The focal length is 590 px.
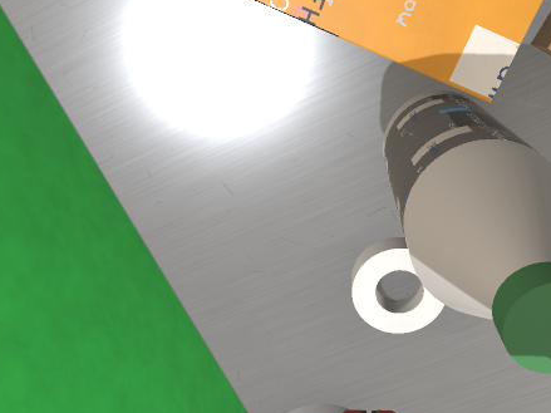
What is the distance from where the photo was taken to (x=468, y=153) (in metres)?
0.220

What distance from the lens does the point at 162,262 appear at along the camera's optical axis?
413mm

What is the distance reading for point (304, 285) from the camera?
40.8cm

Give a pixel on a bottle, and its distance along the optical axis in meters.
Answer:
(495,230), 0.189 meters

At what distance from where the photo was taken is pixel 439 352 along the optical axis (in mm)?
414

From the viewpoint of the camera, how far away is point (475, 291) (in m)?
0.191

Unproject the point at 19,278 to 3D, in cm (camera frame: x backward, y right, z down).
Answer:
(-75.1, -31.3, 8.9)

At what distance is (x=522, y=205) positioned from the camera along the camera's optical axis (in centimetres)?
19.2

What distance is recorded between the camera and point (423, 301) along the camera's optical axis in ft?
1.252

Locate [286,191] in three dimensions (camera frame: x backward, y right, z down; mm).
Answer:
(-386, 8, -10)

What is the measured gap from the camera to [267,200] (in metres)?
0.390
